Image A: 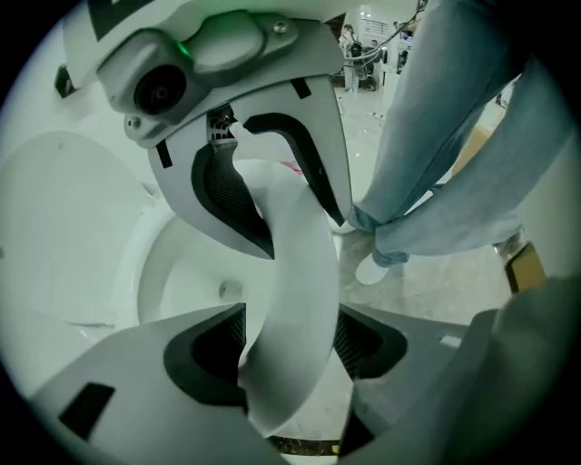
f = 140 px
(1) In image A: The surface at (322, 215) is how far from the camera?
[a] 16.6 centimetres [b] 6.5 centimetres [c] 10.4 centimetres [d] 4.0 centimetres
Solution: [c] 10.4 centimetres
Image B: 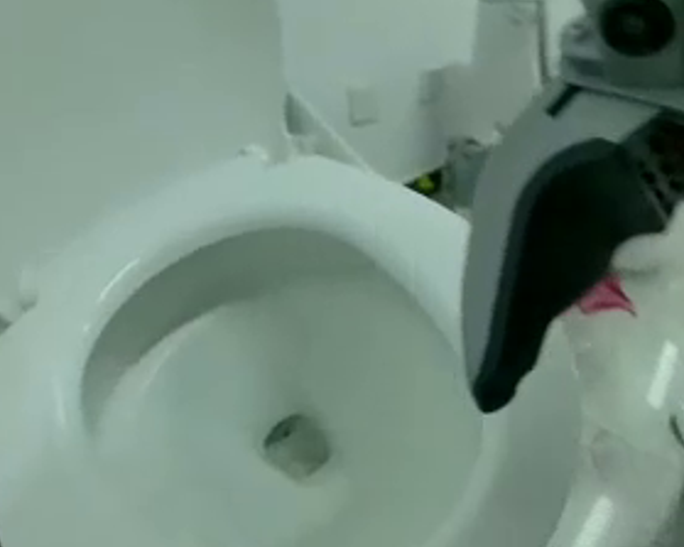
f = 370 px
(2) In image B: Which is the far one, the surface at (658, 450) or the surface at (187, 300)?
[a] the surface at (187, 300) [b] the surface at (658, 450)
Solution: [b] the surface at (658, 450)
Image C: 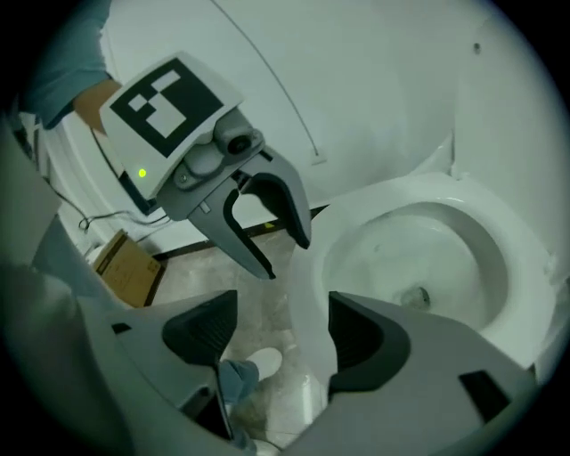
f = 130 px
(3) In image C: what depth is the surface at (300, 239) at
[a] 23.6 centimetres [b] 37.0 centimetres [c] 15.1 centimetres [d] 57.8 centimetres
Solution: [c] 15.1 centimetres
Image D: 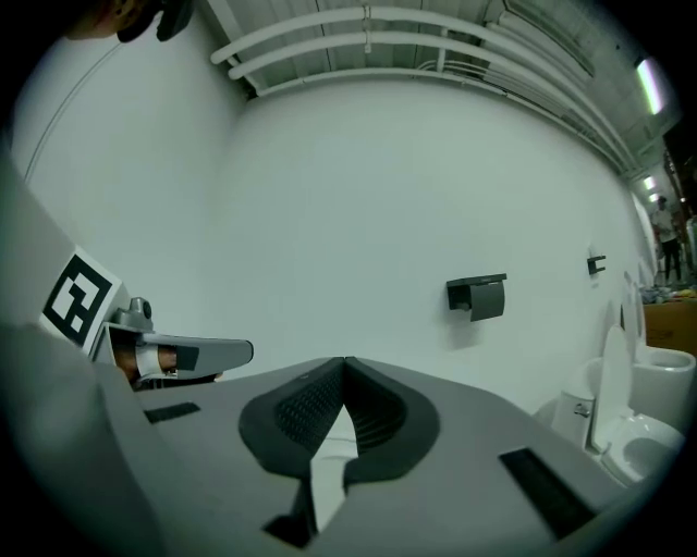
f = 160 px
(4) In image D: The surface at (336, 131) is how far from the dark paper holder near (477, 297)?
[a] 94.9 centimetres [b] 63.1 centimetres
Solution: [a] 94.9 centimetres
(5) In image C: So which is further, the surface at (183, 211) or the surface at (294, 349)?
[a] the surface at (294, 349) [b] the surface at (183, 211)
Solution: [a] the surface at (294, 349)
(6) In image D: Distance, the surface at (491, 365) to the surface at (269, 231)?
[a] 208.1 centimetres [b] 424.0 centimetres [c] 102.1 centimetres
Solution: [c] 102.1 centimetres
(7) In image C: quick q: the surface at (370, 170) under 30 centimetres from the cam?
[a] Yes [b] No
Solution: [b] No
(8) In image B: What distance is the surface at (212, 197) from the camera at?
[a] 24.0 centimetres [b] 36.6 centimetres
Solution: [b] 36.6 centimetres
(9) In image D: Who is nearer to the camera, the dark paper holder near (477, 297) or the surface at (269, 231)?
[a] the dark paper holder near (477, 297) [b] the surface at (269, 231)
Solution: [a] the dark paper holder near (477, 297)
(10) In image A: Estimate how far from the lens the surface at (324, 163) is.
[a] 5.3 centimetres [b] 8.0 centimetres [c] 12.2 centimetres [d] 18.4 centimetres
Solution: [b] 8.0 centimetres
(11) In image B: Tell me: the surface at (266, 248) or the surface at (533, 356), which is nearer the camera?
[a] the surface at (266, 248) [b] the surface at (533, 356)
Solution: [b] the surface at (533, 356)
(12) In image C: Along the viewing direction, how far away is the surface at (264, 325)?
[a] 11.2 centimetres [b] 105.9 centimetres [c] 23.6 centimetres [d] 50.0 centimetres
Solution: [d] 50.0 centimetres
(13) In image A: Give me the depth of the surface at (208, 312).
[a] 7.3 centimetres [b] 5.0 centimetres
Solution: [b] 5.0 centimetres
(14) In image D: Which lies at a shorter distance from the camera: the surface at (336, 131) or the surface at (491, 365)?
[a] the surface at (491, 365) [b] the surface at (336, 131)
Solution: [a] the surface at (491, 365)
